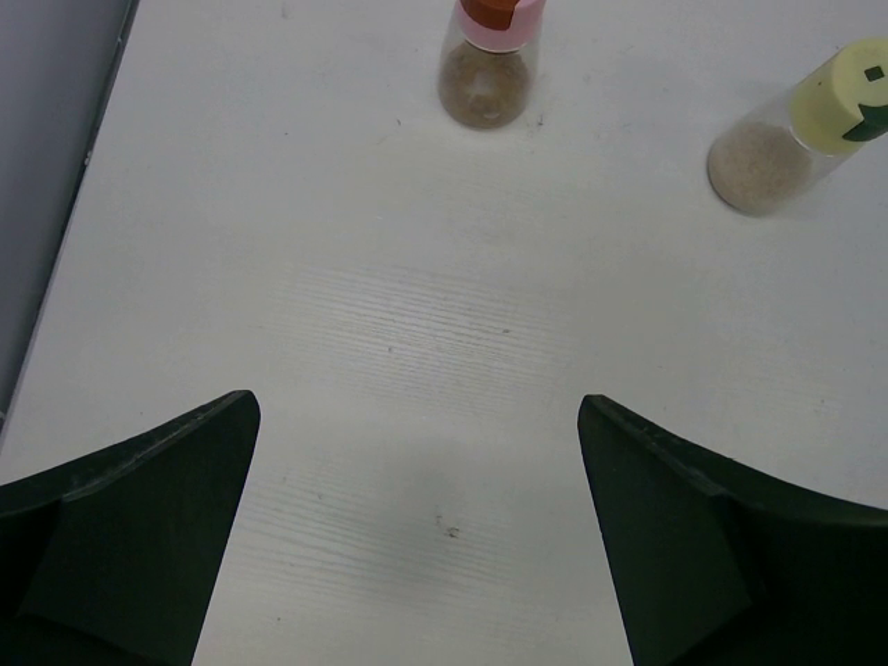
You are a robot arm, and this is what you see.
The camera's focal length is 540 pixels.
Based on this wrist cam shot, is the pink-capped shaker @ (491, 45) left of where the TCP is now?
no

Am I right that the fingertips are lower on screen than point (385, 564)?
No.

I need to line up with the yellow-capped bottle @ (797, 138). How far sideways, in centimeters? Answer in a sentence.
The lateral move that lines the hand up with the yellow-capped bottle @ (797, 138) is 20cm right.

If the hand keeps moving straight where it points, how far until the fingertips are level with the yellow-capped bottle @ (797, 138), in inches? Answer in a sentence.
The gripper's remaining advance to be level with the yellow-capped bottle @ (797, 138) is 7in.

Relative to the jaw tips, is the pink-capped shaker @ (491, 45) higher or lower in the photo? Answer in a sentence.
The pink-capped shaker @ (491, 45) is higher in the photo.

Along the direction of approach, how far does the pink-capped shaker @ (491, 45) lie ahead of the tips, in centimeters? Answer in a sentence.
For the fingertips to be even with the pink-capped shaker @ (491, 45), the arm must advance 22cm.

